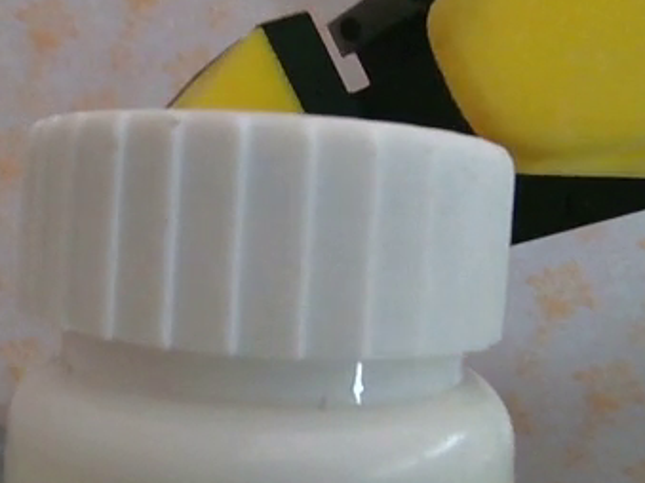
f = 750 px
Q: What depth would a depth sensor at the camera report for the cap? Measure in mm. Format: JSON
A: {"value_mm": 46}
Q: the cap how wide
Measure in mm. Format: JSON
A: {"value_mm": 15}
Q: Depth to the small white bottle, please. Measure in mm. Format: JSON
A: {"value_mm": 47}
